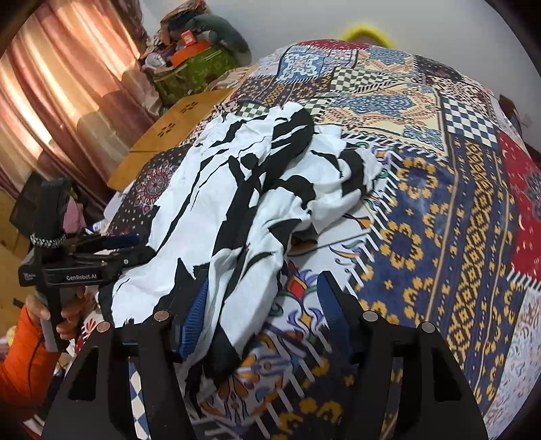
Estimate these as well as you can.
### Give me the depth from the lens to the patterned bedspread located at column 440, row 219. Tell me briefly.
About 13.3cm.

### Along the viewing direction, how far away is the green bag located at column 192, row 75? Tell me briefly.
It's 111.6cm away.

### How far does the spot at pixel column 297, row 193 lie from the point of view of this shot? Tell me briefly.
It's roughly 13.6cm from the lens.

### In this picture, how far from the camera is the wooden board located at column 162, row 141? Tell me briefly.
I'd estimate 58.3cm.

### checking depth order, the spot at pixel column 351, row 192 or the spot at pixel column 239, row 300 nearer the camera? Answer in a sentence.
The spot at pixel column 239, row 300 is closer to the camera.

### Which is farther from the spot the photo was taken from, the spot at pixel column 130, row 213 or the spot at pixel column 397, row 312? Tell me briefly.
It would be the spot at pixel column 130, row 213.

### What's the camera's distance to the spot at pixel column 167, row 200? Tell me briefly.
Around 25.0cm.

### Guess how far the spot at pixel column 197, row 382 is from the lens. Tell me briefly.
Estimated at 8.2cm.

